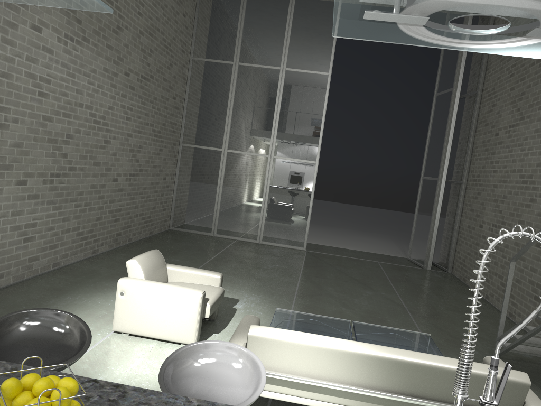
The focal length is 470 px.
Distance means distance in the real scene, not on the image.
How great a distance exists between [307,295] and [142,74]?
4.81 m

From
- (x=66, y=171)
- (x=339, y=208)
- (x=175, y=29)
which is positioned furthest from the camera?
(x=339, y=208)

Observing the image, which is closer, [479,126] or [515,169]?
[515,169]

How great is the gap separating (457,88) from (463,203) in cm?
249

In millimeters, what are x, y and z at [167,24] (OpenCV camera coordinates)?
(-2004, -3459, 9090)

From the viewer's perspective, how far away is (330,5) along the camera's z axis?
10292 millimetres

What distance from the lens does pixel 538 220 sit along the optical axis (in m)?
6.63

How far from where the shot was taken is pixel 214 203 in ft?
35.7

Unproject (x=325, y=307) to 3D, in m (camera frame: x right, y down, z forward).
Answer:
(0.74, 1.41, 6.34)

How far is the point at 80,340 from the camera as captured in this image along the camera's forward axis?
7.31ft

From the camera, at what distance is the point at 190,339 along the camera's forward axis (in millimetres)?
4361

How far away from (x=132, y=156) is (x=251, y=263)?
2867mm

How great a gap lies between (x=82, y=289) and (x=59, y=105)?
232 centimetres

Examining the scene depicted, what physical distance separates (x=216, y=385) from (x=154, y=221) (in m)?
8.24

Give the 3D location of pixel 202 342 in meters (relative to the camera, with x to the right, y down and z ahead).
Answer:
(-0.32, 0.65, 2.19)

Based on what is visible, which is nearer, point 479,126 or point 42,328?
point 42,328

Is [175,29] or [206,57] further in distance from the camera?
[206,57]

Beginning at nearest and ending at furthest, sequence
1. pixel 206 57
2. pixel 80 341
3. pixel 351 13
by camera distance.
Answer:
pixel 351 13
pixel 80 341
pixel 206 57

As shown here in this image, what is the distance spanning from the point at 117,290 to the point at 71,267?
8.32 feet

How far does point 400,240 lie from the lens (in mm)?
15074

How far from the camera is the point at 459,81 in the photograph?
33.0 ft

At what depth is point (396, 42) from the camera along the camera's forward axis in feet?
2.90

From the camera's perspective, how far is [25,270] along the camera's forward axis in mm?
5711
